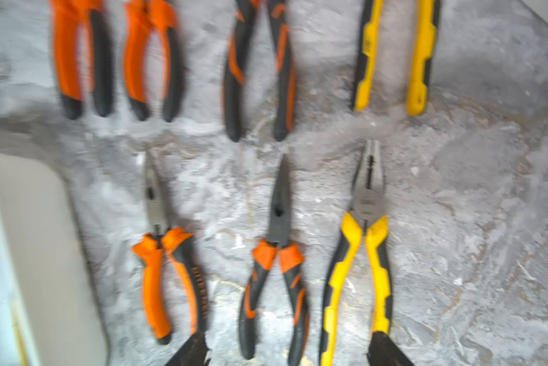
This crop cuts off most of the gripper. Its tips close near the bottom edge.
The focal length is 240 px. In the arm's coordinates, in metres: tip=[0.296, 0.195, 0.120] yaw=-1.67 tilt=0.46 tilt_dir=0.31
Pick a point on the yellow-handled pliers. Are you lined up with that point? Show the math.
Yellow-handled pliers: pixel (364, 220)
Where the gripper would land: (318, 268)
Error right in the image ≈ 0.035 m
Error up in the image ≈ 0.042 m
Image right, in the arm's axes = (cos(yaw), sin(yaw)) = (cos(-1.67), sin(-1.67)) = (-0.099, -0.995)
Image up, in the arm's axes = (-sin(yaw), cos(yaw)) = (0.995, -0.099)
Move = error right · image right + error up · image up = 0.035 · (-0.099, -0.995) + 0.042 · (0.995, -0.099) = (0.038, -0.039) m
New position = tip + move = (0.296, 0.195) + (0.038, -0.039) = (0.334, 0.156) m
Length of the move = √(0.038² + (-0.039)²) = 0.054 m
Lined up (within 0.02 m)? 0.054 ≥ 0.02, so no
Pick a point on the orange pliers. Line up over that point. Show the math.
Orange pliers: pixel (165, 239)
Where the gripper would land: (318, 268)
Error right in the image ≈ -0.130 m
Error up in the image ≈ 0.023 m
Image right, in the arm's axes = (cos(yaw), sin(yaw)) = (cos(-1.67), sin(-1.67)) = (-0.099, -0.995)
Image up, in the arm's axes = (-sin(yaw), cos(yaw)) = (0.995, -0.099)
Move = error right · image right + error up · image up = -0.130 · (-0.099, -0.995) + 0.023 · (0.995, -0.099) = (0.036, 0.127) m
New position = tip + move = (0.296, 0.195) + (0.036, 0.127) = (0.332, 0.322) m
Length of the move = √(0.036² + 0.127²) = 0.132 m
Lined up before the move (within 0.02 m)? 0.132 ≥ 0.02, so no
